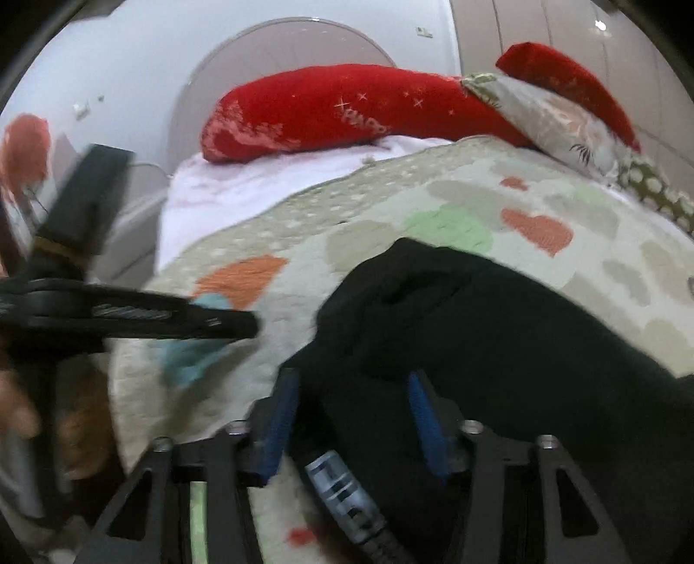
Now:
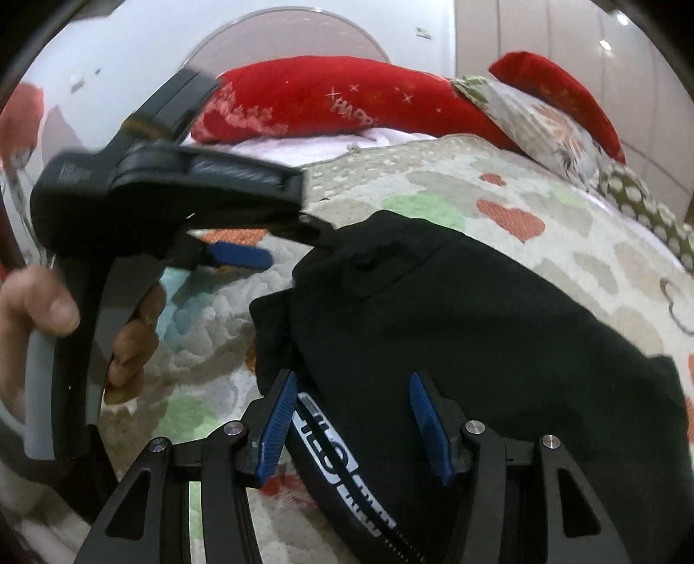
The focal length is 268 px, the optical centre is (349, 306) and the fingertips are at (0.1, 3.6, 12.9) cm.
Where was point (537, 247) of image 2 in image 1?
[566, 259]
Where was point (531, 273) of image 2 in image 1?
[559, 297]
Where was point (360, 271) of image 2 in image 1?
[383, 306]
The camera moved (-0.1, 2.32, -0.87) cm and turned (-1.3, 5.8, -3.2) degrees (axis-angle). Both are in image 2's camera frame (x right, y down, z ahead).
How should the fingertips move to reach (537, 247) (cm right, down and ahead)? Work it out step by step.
Match in image 1: (566, 259)
Lens distortion: too large to triangulate
Estimated depth ≈ 22.5 cm
Right of the camera ≈ 19.7 cm
Down from the camera ≈ -6.3 cm
Offset = (right, down, depth) − fingertips = (19.7, -6.3, 22.5) − (0.1, 3.6, 12.9) = (19.6, -9.9, 9.6) cm
Between the fingers? no
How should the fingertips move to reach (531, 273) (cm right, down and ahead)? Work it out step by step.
Match in image 1: (559, 297)
Lens distortion: too large to triangulate
Estimated depth ≈ 14.9 cm
Right of the camera ≈ 12.3 cm
Down from the camera ≈ -2.3 cm
Offset = (right, down, depth) − fingertips = (12.3, -2.3, 14.9) − (0.1, 3.6, 12.9) = (12.2, -5.9, 2.0) cm
Between the fingers? no
